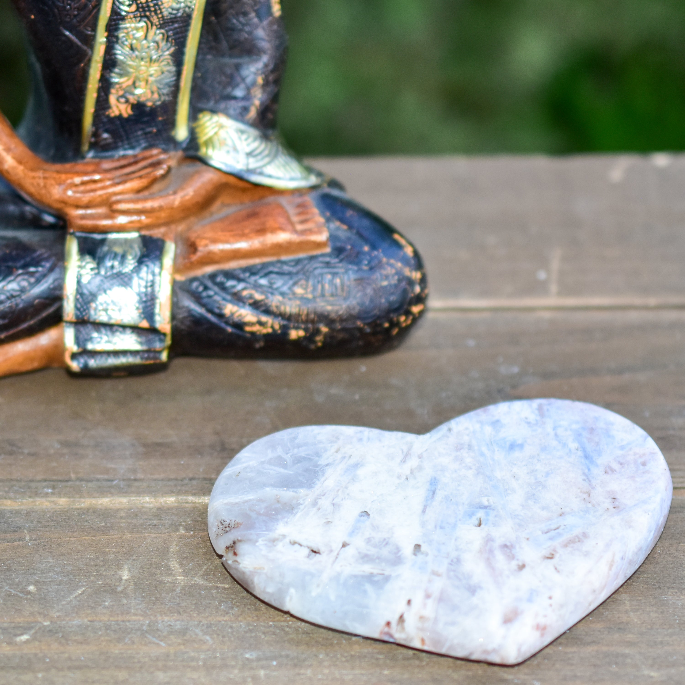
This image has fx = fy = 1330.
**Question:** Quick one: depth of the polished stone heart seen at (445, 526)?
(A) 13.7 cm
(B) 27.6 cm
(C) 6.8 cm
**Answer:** B

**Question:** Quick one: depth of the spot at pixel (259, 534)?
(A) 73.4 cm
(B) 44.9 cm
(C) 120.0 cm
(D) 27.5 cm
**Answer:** D

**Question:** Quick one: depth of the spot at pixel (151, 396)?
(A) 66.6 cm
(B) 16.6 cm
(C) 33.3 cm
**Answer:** C

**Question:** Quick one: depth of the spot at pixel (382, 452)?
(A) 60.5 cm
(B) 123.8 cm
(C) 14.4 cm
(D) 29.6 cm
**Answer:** D

